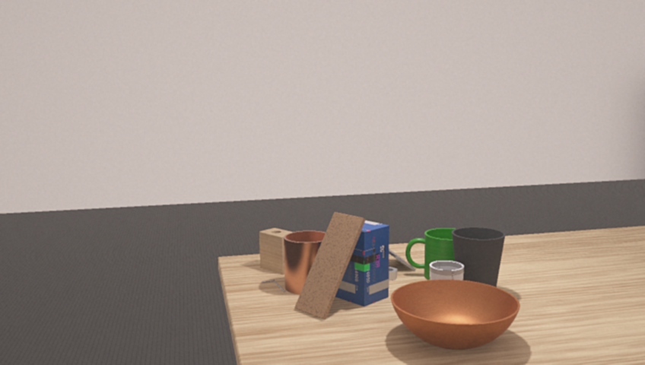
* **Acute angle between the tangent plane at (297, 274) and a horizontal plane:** 90°
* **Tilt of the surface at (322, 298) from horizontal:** 57°
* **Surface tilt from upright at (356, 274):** 0°
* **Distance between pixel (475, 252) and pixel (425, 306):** 14.0 cm
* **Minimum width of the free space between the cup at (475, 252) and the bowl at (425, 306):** 6.7 cm
